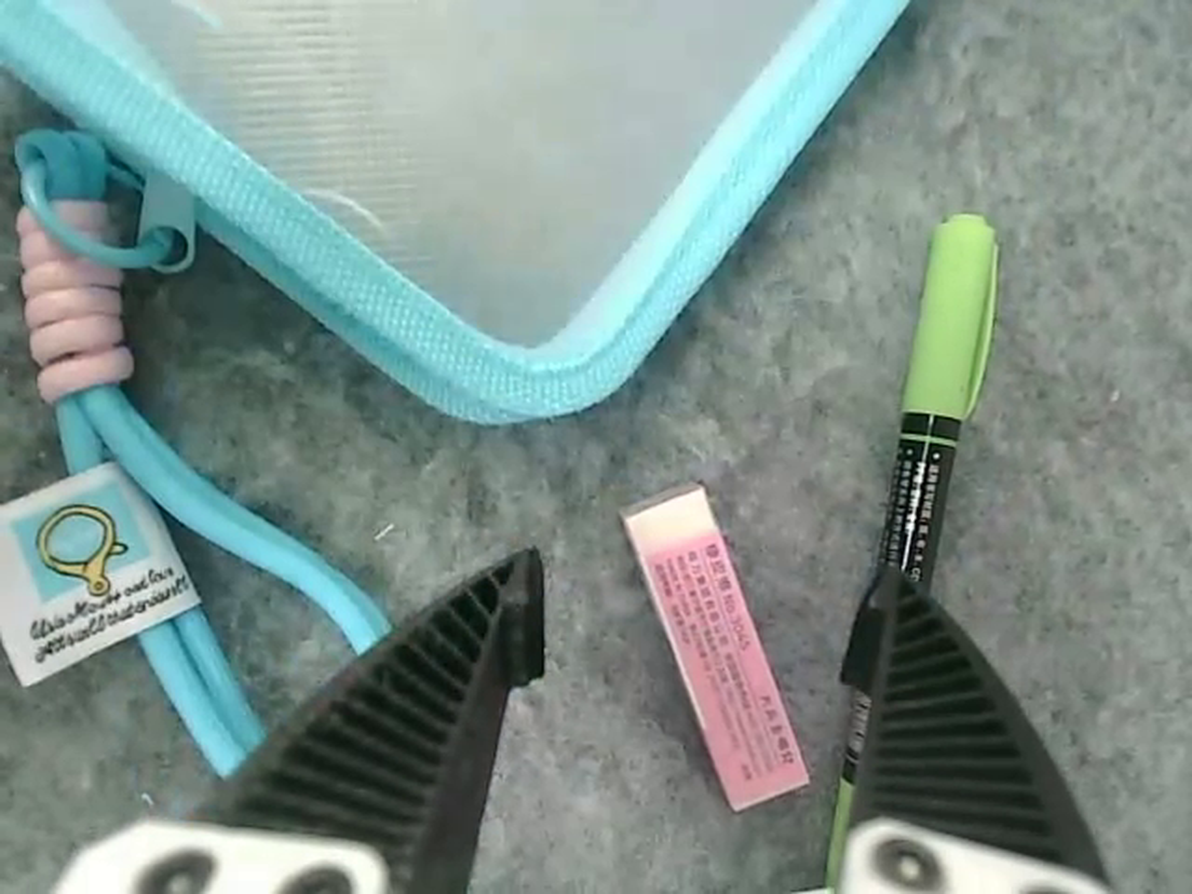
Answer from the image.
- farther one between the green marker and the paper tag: the green marker
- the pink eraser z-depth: 15.9 centimetres
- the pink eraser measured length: 6.0 centimetres
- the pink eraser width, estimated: 1.7 centimetres
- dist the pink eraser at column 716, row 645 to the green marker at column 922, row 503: 5.3 centimetres
